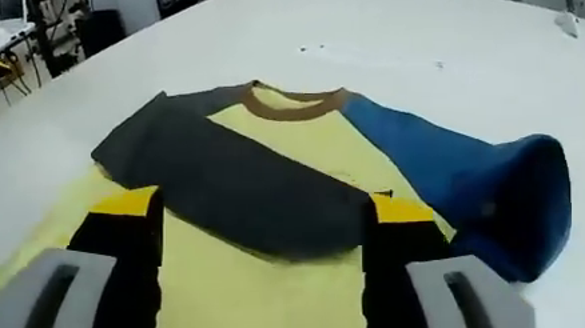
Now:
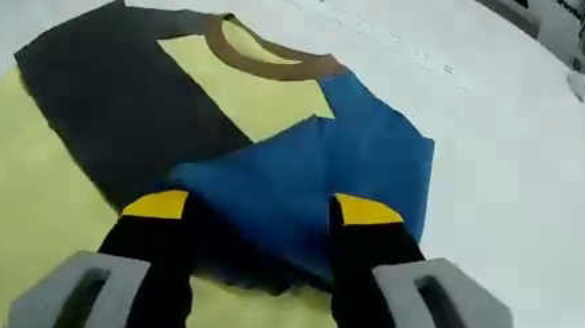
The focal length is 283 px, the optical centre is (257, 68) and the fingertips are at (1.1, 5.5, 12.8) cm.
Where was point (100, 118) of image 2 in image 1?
[192, 182]
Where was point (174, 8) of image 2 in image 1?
[209, 88]
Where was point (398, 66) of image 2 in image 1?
[404, 74]
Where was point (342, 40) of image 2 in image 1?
[349, 73]
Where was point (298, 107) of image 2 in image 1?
[333, 135]
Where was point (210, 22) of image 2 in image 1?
[242, 91]
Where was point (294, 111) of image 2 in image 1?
[331, 138]
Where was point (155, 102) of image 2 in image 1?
[228, 160]
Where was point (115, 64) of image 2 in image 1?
[184, 142]
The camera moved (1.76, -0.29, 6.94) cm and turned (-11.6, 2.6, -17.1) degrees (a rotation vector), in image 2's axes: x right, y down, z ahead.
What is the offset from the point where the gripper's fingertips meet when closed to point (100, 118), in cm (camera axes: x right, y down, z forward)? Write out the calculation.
In image 1: (192, 182)
Lens distortion: too large to triangulate
Depth by eye ~ 17.6 cm
Right of the camera ~ -11.1 cm
Down from the camera ~ 3.5 cm
Offset = (right, down, depth) - fingertips = (-11.1, 3.5, 17.6) - (1.1, 5.5, 12.8) = (-12.2, -2.0, 4.8) cm
If I closed now, would that point be between the fingertips? no
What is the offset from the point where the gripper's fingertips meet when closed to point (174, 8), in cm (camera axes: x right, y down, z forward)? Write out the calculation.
In image 1: (209, 88)
Lens distortion: too large to triangulate
Depth by eye ~ 31.9 cm
Right of the camera ~ -9.8 cm
Down from the camera ~ -7.1 cm
Offset = (right, down, depth) - fingertips = (-9.8, -7.1, 31.9) - (1.1, 5.5, 12.8) = (-10.9, -12.6, 19.1) cm
If I closed now, would that point be between the fingertips? no
